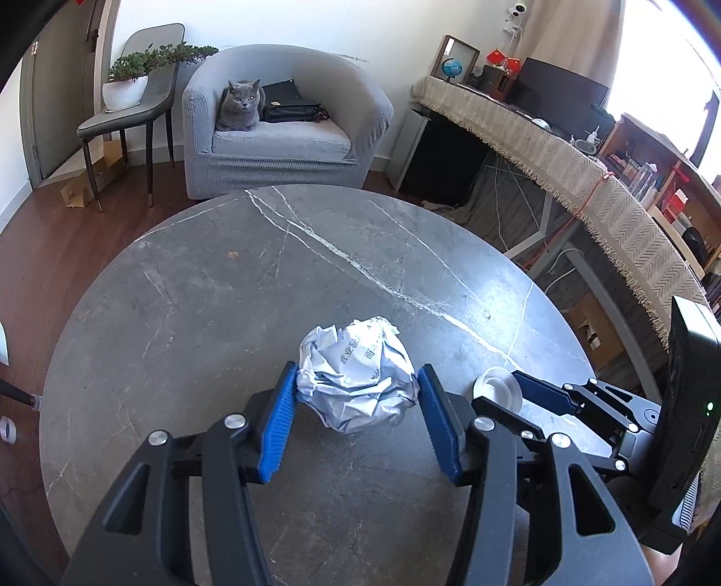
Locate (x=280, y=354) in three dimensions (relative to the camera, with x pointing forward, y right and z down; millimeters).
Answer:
(154, -45, 32)

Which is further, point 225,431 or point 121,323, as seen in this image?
point 121,323

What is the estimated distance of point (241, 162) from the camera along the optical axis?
2.521 ft

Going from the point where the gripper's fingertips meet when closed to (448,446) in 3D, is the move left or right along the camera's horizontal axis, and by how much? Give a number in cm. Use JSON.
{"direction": "right", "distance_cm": 2.7}

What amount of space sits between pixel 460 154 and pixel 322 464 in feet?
5.197

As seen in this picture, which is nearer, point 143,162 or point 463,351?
point 463,351

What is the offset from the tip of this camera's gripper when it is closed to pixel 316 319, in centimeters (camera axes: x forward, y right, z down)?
(4.7, -2.6, -2.1)

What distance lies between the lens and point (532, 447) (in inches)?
2.57

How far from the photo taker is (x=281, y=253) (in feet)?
0.674

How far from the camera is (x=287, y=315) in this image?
17.3 centimetres

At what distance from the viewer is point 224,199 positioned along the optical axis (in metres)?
0.229

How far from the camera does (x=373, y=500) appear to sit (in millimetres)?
114

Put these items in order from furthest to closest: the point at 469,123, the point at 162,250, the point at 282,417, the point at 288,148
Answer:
the point at 469,123 > the point at 288,148 > the point at 162,250 > the point at 282,417

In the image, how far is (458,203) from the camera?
1.574m

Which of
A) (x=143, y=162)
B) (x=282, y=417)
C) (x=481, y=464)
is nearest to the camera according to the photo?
(x=481, y=464)

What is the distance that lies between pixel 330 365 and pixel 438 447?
5.4 centimetres

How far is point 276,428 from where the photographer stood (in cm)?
7.8

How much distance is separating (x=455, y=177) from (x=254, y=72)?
3.940 ft

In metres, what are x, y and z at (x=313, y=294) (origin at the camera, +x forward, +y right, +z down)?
(0.189, -0.031, -0.003)

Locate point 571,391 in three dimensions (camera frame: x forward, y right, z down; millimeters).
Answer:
(140, 146, 63)

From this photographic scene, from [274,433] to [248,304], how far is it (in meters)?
0.109

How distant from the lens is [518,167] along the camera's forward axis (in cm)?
76.4

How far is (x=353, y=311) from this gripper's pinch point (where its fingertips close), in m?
0.065

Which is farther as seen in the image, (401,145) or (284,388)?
(401,145)

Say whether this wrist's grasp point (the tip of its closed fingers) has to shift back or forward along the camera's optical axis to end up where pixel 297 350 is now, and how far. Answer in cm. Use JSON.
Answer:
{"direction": "forward", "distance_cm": 2.9}

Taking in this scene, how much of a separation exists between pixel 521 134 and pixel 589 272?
1.854ft

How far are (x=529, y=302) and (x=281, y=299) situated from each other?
253mm
